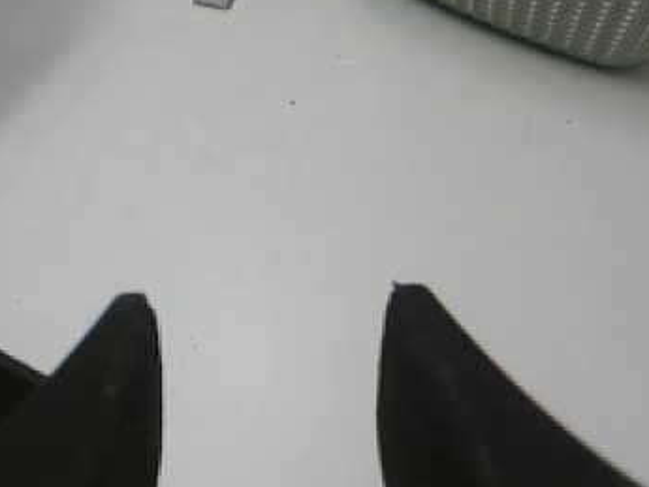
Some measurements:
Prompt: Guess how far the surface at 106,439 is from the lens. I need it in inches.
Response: About 3.4 in

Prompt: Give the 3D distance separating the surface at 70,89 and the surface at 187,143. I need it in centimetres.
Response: About 6.9 cm

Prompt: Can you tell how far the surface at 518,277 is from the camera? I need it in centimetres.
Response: About 39.0 cm

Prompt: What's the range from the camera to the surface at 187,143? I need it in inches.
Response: About 16.7 in

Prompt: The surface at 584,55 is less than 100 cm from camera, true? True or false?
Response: True

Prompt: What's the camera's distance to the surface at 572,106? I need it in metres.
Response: About 0.443 m

